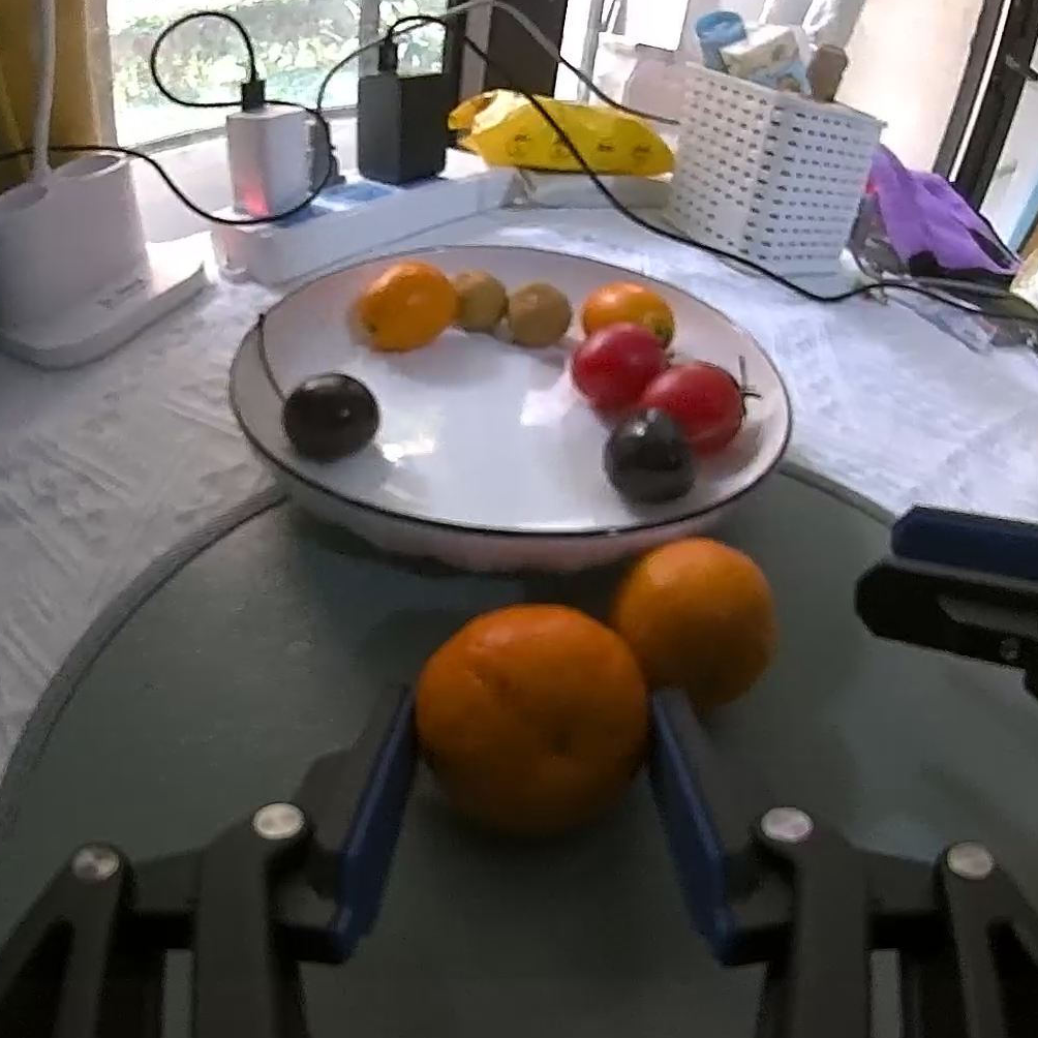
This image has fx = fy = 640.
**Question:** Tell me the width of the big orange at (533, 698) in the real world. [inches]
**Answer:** About 1.6 in

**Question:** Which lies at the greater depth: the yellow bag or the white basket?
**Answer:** The yellow bag

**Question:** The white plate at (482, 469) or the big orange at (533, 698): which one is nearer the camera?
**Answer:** The big orange

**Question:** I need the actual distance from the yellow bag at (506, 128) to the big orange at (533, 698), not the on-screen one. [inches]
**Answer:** About 14.3 in

